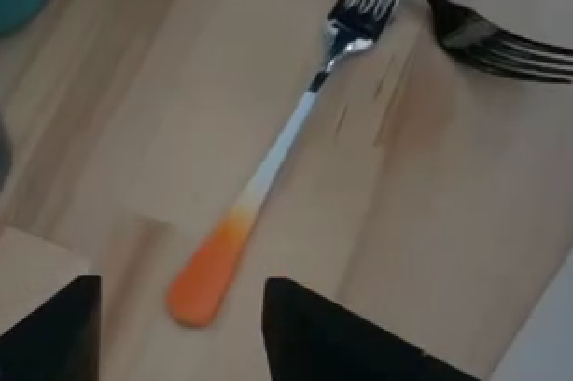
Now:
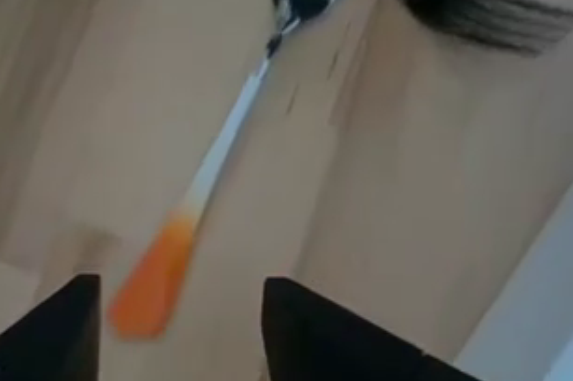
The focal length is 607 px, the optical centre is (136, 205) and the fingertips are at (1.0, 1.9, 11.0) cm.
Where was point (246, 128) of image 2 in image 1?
[302, 138]
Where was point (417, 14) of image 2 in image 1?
[452, 53]
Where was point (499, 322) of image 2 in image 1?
[542, 324]
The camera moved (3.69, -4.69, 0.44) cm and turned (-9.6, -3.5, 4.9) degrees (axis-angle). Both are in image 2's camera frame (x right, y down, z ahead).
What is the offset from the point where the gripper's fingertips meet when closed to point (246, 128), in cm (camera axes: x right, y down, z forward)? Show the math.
In image 1: (302, 138)
Lens distortion: small
Corrected for the turn = (302, 138) rotated by (9.6, 3.5, -4.9) degrees = (338, 13)
Parallax in y = 13 − 128 = -115 px
Pixels from centre = 13 − 205 = -192 px
Depth = (focal length × move down − pixels from centre × move ahead) ÷ parallax = (607 × (-4.69) − (-192) × 0.44) ÷ (-115) = (-2846.83 − (-84.48)) ÷ (-115) = -2762.35 ÷ (-115) = 24.0 cm
Right of the camera = (x − centre x) × depth ÷ focal length = (246 − 136) × 24.0 ÷ 607 = 4.3 cm
Down from the camera = (y − centre y) × depth ÷ focal length = (128 − 205) × 24.0 ÷ 607 = -3.0 cm
Offset = (right, down, depth) − fingertips = (4.3, -3.0, 24.0) − (1.0, 1.9, 11.0) = (3.3, -4.9, 13.0) cm
Between the fingers? no
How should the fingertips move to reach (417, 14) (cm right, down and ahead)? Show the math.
In image 1: (452, 53)
Lens distortion: small
Corrected for the turn = (452, 53) rotated by (9.6, 3.5, -4.9) degrees = (503, -100)
Parallax in y = -100 − 14 = -114 px
Pixels from centre = -100 − 205 = -305 px
Depth = (focal length × move down − pixels from centre × move ahead) ÷ parallax = (607 × (-4.69) − (-305) × 0.44) ÷ (-114) = (-2846.83 − (-134.2)) ÷ (-114) = -2712.63 ÷ (-114) = 23.8 cm
Right of the camera ≈ 11.2 cm
Down from the camera ≈ -7.6 cm
Offset = (right, down, depth) − fingertips = (11.2, -7.6, 23.8) − (1.0, 1.9, 11.0) = (10.2, -9.5, 12.8) cm
Between the fingers? no
